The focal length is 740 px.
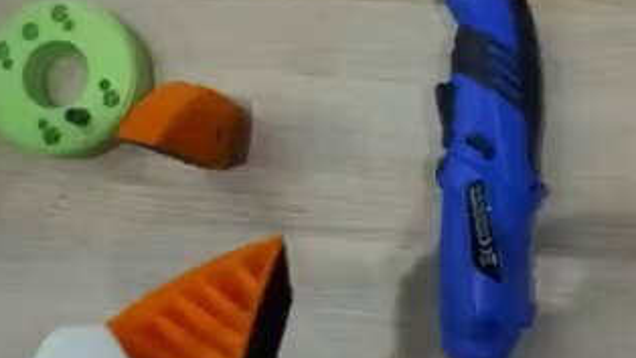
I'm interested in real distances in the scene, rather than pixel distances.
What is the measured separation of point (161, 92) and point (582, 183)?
223mm

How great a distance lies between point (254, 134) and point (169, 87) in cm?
6.5

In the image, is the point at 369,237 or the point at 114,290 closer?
the point at 369,237

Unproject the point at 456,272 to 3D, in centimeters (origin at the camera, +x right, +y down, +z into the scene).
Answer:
(6.8, 4.6, 36.1)

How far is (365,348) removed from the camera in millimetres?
407

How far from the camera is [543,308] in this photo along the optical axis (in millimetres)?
388

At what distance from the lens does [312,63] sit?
0.434 metres

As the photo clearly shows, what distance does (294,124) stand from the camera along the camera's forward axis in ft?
1.417

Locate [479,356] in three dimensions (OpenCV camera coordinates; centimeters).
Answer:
(7.8, 8.8, 35.4)

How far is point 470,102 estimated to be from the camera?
37.5cm

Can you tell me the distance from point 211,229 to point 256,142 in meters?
0.055

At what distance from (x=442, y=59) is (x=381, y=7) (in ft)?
0.153

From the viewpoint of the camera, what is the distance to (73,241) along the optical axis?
45.3cm

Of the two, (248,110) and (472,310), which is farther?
(248,110)

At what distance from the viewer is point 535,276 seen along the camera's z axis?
39.1 centimetres

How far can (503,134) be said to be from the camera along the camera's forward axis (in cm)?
36.6

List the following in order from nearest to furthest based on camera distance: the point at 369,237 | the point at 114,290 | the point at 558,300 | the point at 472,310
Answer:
the point at 472,310, the point at 558,300, the point at 369,237, the point at 114,290
